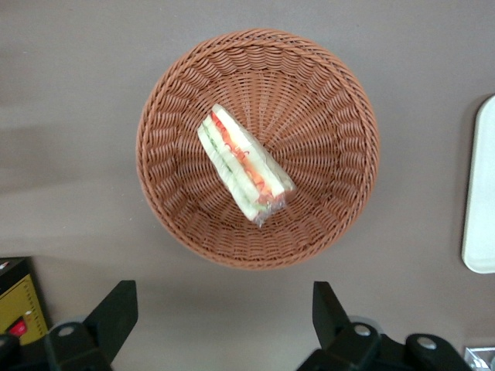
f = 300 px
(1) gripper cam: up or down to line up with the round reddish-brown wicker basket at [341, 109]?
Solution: up
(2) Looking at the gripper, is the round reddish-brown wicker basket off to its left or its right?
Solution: right
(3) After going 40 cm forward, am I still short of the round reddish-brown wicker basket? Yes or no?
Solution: no
